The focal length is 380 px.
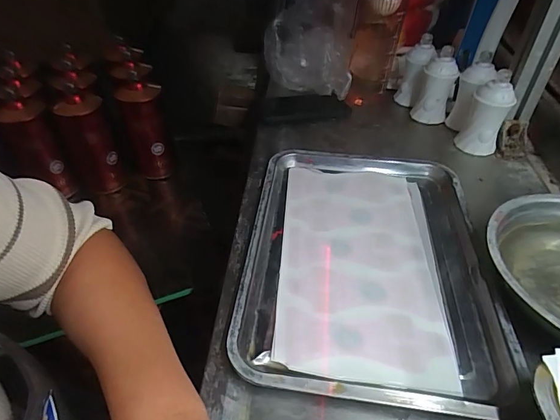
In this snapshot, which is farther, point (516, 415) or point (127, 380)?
point (516, 415)

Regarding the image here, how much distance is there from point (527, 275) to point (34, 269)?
0.471m

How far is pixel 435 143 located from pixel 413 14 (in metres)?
0.420

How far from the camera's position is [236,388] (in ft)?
1.072

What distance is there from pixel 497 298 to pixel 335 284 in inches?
6.13

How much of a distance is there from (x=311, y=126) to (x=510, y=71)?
0.295 meters

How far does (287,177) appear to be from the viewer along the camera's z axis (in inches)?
21.36

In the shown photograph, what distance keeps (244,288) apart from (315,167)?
0.242 metres

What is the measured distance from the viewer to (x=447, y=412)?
1.000 feet

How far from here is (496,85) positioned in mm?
554

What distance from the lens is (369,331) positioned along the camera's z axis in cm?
37.1

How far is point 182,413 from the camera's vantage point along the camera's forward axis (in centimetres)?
21.5

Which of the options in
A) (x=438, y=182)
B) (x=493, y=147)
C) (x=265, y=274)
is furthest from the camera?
(x=493, y=147)

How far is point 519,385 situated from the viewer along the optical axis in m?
0.324

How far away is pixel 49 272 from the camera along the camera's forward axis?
287 millimetres

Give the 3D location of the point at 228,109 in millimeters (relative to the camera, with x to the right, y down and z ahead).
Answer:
(-127, -248, 943)

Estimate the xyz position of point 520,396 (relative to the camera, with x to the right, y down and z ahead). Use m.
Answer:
(0.193, 0.149, 0.317)

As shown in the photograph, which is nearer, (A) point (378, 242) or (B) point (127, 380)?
(B) point (127, 380)

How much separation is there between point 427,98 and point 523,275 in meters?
0.351

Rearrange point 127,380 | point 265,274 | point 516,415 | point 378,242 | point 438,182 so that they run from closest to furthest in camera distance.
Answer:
point 127,380 < point 516,415 < point 265,274 < point 378,242 < point 438,182

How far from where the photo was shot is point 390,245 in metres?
0.455

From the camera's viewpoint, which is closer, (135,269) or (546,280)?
(135,269)

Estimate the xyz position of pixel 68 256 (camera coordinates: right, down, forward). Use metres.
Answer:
(-0.167, 0.037, 0.296)
